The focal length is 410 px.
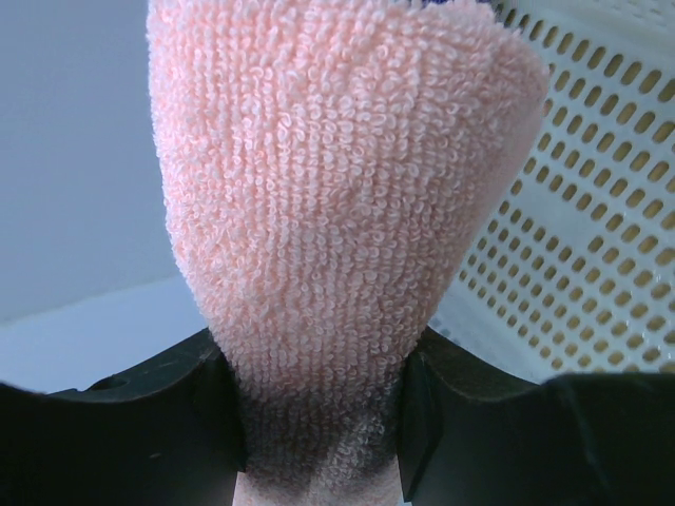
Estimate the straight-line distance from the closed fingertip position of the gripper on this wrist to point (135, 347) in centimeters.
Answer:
20.7

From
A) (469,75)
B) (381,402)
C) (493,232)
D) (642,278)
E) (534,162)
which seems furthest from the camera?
(493,232)

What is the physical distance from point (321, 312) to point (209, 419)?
0.109 feet

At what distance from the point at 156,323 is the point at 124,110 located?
0.513ft

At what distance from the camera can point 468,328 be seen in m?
0.298

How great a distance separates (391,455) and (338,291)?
0.169 feet

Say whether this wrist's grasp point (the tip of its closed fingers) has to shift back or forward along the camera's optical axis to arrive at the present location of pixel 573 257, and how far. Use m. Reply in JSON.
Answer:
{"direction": "forward", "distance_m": 0.091}

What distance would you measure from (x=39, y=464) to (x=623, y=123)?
25.3 centimetres

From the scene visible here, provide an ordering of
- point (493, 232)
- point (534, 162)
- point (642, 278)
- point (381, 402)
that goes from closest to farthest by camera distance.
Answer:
point (381, 402) < point (642, 278) < point (534, 162) < point (493, 232)

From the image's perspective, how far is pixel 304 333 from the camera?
81 millimetres

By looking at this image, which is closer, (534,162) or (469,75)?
(469,75)

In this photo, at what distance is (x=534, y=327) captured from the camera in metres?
0.272

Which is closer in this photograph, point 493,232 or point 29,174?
point 29,174

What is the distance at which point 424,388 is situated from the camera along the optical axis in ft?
0.258

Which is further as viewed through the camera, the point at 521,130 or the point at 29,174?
the point at 29,174

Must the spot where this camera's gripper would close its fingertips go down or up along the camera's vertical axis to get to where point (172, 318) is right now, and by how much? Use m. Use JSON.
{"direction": "down", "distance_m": 0.030}

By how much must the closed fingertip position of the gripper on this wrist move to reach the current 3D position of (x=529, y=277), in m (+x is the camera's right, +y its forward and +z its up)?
(0.128, 0.116, 0.004)

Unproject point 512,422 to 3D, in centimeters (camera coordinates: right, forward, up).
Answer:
(1.9, 4.6, -1.8)

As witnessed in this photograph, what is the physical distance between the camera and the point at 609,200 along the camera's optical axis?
0.218 meters

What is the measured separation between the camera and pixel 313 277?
7.5 centimetres

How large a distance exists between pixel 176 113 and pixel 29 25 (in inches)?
7.23

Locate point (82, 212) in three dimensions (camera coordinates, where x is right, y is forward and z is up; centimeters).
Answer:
(-16.0, 25.4, 2.9)

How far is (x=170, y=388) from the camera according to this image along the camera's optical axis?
0.225ft

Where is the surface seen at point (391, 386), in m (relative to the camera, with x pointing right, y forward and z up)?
(0.011, 0.089, -0.028)

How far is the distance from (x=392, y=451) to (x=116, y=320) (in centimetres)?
27.2

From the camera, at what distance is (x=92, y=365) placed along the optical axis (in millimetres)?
276

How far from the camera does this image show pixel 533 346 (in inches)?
10.85
